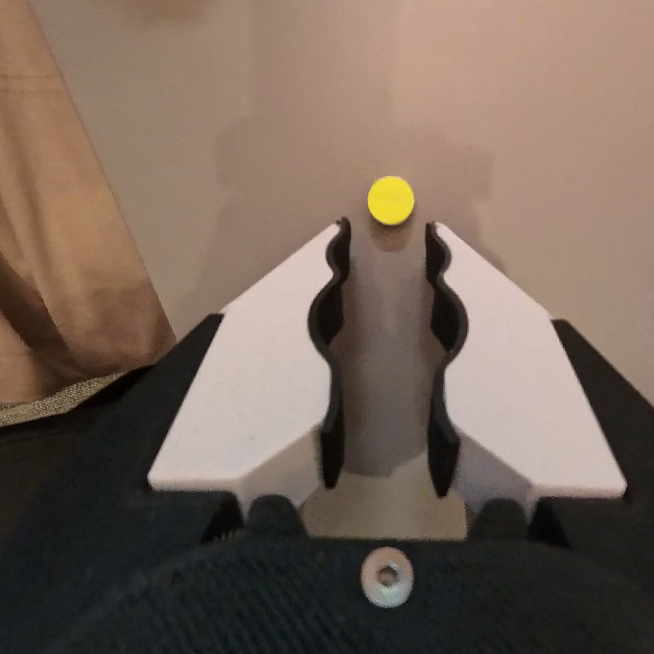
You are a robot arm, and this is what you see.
From the surface at x=528, y=194 to the surface at x=371, y=193 it is 0.057 m.
Along the camera's viewing axis, the surface at x=390, y=136 is 0.152 m out.
From the viewpoint of this photo, the surface at x=3, y=383 is 0.247 m away.
The depth of the surface at x=592, y=350 is 0.080 m.
A string stretched from the surface at x=592, y=350 to the surface at x=256, y=463 would measure 0.063 m.
